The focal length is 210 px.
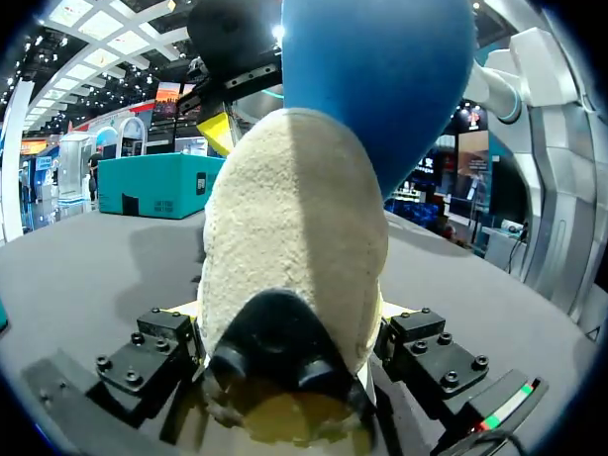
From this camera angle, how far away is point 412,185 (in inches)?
106.09

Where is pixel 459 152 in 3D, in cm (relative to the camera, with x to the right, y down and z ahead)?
(316.0, -150.5, 316.6)

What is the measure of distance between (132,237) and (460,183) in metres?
4.56

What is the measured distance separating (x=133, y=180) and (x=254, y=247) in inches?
19.30

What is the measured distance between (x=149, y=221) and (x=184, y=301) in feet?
1.03

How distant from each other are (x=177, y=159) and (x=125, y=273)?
27.7 centimetres

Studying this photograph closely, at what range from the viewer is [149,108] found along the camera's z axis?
3.78 m

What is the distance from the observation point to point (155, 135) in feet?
12.97

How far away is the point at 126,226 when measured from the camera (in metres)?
0.30

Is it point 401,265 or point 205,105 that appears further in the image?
point 401,265

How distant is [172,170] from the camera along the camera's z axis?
1.170 ft

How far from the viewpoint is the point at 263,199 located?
5.3cm

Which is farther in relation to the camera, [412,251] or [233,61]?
[412,251]

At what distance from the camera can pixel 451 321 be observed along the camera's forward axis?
139 millimetres

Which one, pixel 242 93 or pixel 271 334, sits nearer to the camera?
pixel 271 334

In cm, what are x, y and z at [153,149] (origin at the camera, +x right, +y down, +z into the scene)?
(-375.0, -195.4, 399.4)

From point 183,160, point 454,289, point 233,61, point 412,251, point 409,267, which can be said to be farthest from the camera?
point 183,160

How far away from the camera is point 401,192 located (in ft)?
8.62

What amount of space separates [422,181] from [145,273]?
3167mm

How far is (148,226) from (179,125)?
519.9cm

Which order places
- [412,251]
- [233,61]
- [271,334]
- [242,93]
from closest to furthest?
[271,334] → [233,61] → [242,93] → [412,251]

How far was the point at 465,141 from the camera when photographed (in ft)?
9.65

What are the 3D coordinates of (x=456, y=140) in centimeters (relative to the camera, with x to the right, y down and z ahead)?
(313.7, -177.6, 319.6)
